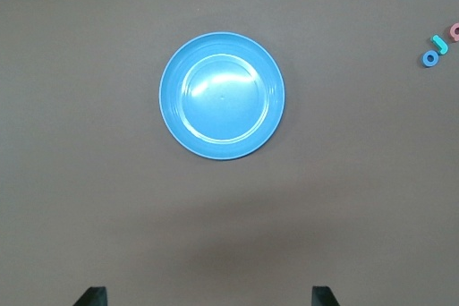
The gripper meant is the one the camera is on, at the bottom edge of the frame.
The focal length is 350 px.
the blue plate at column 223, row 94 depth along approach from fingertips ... 410 millimeters
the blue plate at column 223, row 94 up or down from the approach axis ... up
